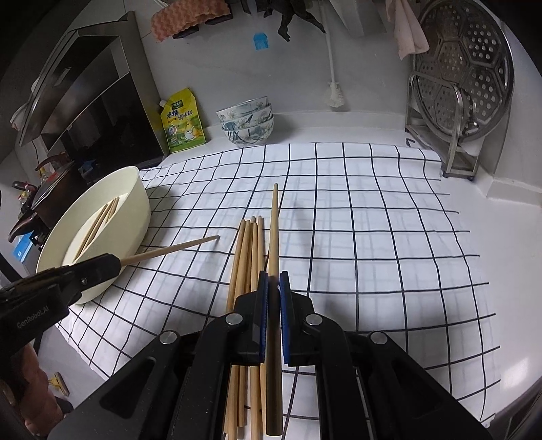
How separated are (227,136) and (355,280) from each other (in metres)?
0.37

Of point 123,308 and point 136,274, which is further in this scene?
point 136,274

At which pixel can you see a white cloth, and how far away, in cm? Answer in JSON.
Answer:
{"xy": [372, 237], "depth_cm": 21.6}

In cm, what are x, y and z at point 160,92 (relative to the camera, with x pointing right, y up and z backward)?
(-32.8, 40.7, -44.5)

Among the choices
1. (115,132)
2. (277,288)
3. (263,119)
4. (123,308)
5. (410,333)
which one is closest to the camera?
(277,288)

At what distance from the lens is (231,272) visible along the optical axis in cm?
22.0

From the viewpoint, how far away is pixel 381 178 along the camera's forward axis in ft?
0.93

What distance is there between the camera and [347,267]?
198 mm

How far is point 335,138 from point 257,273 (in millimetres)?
347

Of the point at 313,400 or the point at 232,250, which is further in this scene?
the point at 232,250

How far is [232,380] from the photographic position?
0.14 m

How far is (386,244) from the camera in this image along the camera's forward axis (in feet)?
0.67

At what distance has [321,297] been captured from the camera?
0.599ft

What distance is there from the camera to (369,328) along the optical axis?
15.1 cm

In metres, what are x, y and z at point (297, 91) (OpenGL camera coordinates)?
(0.062, 0.334, -0.414)

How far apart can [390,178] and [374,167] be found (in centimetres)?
3.4

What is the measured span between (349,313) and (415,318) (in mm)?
65

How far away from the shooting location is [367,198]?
0.853ft
